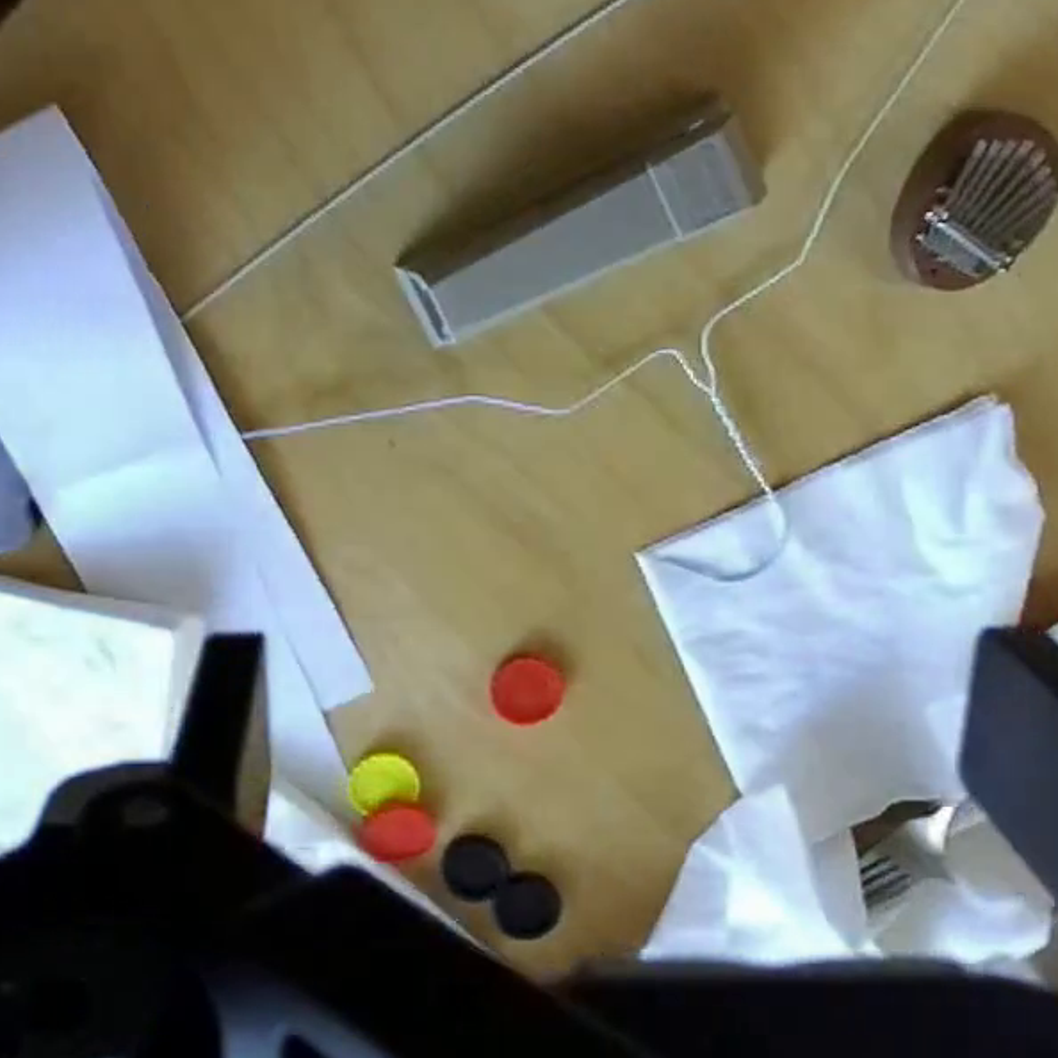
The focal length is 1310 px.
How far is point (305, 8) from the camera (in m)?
0.486
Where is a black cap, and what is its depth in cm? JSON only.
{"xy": [524, 896], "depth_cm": 59.4}
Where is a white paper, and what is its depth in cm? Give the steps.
Position in the image: (50, 309)
Endpoints: (54, 534), (238, 432)
Size in pixels = sqrt((238 - 54)**2 + (534 - 432)**2) = 210 px
Actual size ~ 8.6 cm
Distance = focal length * actual size / size in pixels = 1310 * 8.6 / 210 = 53.6 cm
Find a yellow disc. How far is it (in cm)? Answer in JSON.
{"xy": [382, 781], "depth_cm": 57.9}
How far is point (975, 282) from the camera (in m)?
0.503
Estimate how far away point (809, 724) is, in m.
0.575
